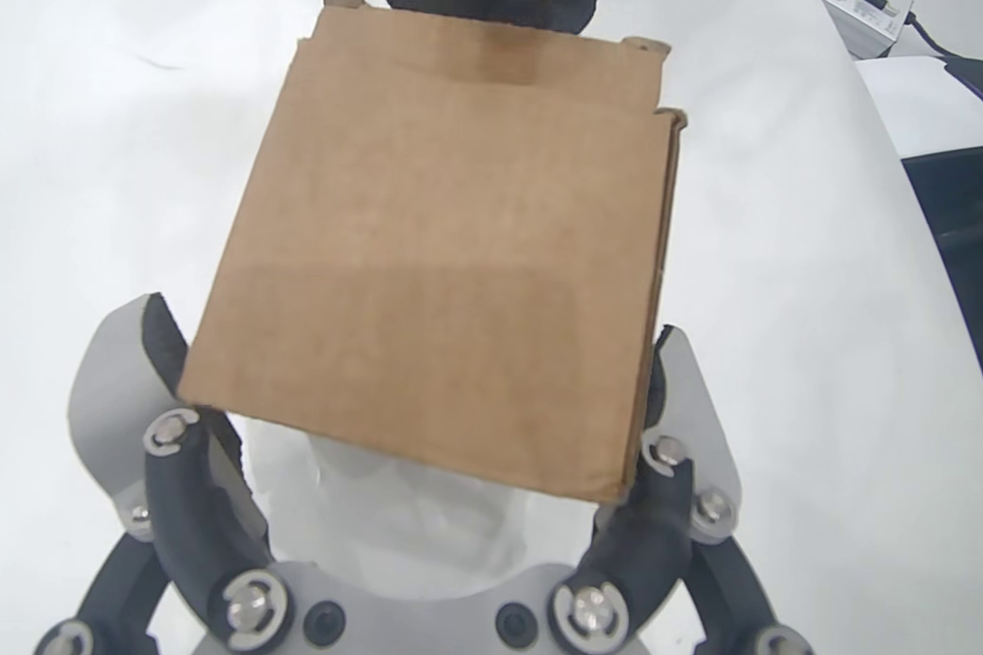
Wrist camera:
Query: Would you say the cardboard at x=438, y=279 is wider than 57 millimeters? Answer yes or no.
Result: yes
